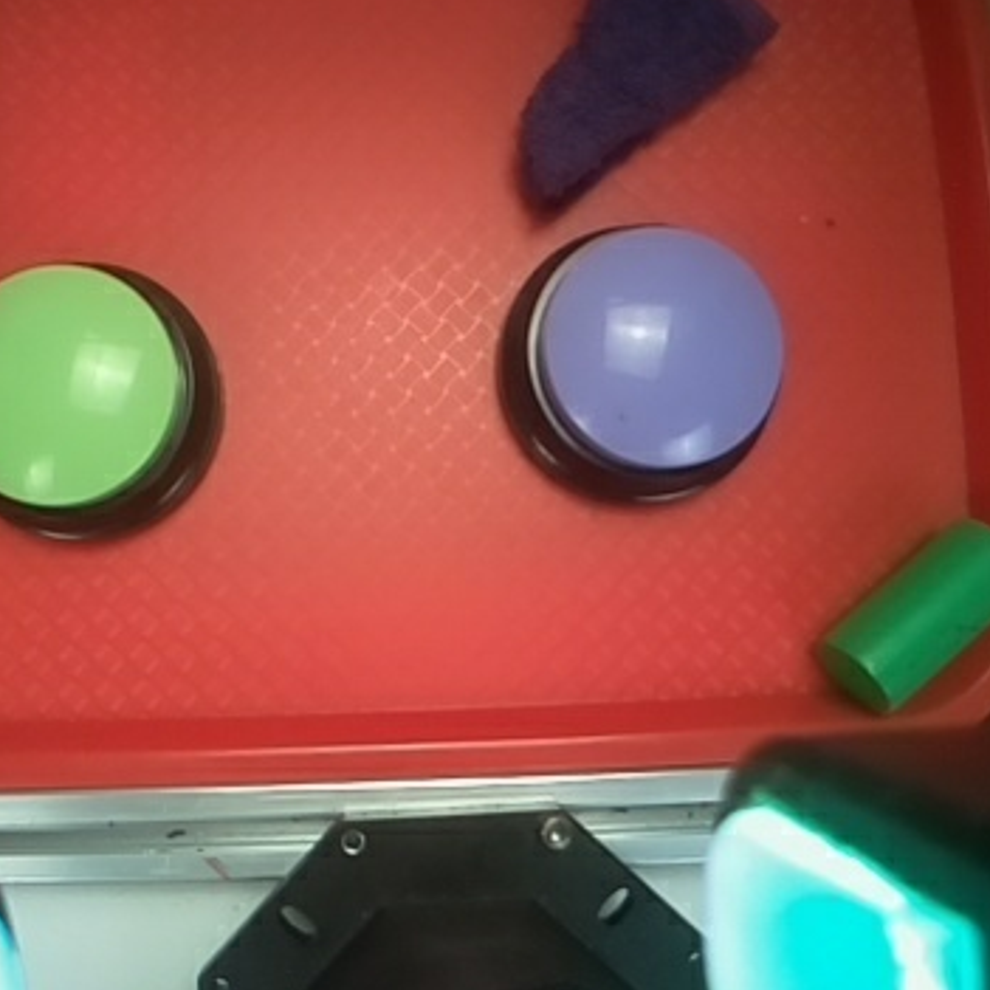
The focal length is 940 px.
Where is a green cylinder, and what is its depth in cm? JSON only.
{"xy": [923, 613], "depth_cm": 26.9}
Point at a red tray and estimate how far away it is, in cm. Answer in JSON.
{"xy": [337, 179], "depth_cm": 30.2}
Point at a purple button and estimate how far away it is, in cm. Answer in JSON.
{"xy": [652, 345], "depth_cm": 26.4}
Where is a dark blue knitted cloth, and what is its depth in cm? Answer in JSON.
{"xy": [633, 38], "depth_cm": 28.8}
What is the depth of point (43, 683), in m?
0.291
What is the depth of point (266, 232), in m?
0.301
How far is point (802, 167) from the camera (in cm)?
30.1
